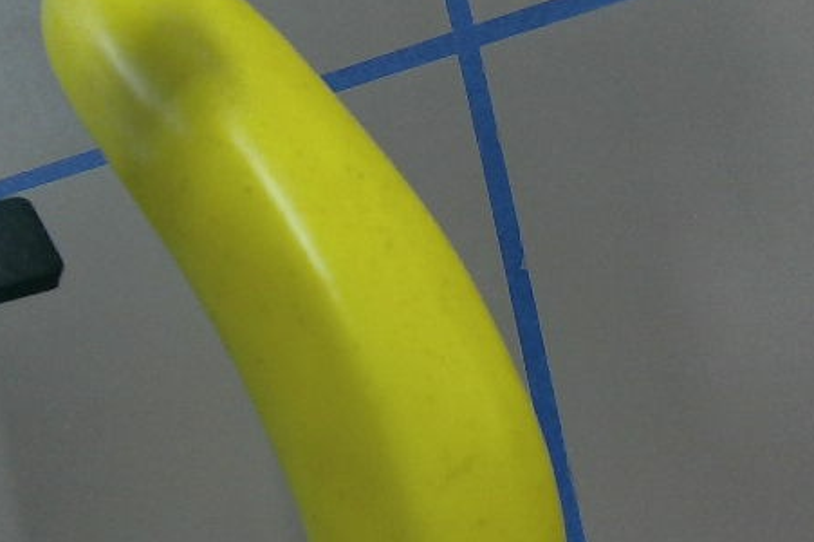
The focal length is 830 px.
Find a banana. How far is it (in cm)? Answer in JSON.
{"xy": [358, 331], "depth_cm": 11.6}
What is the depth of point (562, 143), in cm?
36.0
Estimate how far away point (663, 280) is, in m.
0.34
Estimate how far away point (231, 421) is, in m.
0.42
